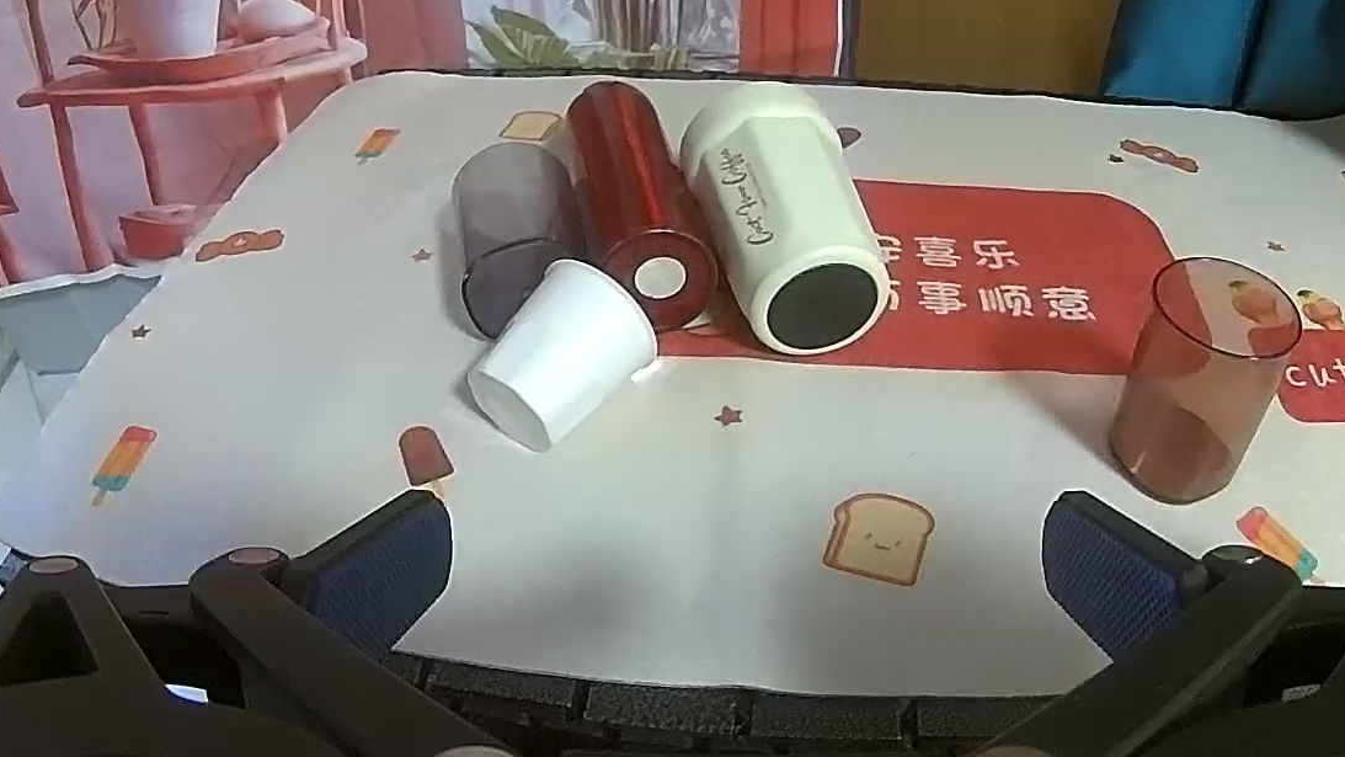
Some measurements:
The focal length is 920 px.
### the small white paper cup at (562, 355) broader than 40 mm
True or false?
true

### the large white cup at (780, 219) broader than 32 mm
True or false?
true

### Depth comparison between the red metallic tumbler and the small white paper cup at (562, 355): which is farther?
red metallic tumbler

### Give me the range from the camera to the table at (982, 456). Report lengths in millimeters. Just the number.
402

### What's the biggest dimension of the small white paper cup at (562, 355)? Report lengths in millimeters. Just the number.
84

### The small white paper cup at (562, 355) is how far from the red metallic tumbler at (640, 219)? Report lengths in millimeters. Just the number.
96

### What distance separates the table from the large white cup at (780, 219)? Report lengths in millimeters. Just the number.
143

